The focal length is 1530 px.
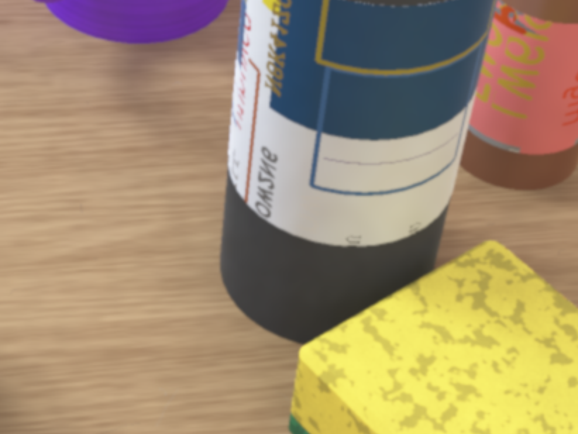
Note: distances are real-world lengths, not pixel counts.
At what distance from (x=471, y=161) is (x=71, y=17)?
139 mm

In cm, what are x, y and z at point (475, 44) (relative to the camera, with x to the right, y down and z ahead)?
(4.3, -4.0, 35.7)

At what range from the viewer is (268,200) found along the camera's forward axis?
38.6cm

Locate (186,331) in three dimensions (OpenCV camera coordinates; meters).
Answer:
(-0.028, 0.031, 0.414)

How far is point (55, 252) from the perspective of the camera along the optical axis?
0.43 m

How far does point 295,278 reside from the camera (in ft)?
1.31

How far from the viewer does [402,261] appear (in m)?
0.40

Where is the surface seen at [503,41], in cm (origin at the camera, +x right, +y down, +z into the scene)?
(6.0, -4.9, 43.3)

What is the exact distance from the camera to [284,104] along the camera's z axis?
363 mm

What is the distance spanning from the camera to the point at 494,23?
0.43 meters

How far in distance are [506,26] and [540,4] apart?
0.01 metres

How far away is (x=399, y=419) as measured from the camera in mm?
359

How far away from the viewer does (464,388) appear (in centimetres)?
36.7

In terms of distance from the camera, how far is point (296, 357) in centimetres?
41.2
